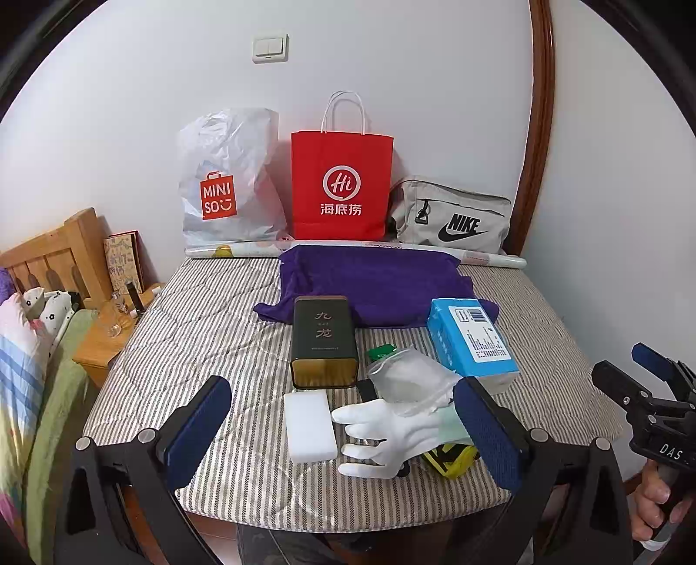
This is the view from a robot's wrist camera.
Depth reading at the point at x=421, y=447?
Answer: That's 24.7 centimetres.
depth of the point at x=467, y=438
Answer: The depth is 24.4 centimetres.
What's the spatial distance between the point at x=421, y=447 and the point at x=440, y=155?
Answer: It comes to 72.0 centimetres.
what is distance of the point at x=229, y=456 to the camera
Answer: It's about 24.7 centimetres away.
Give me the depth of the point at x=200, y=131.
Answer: I'd estimate 43.2 centimetres.
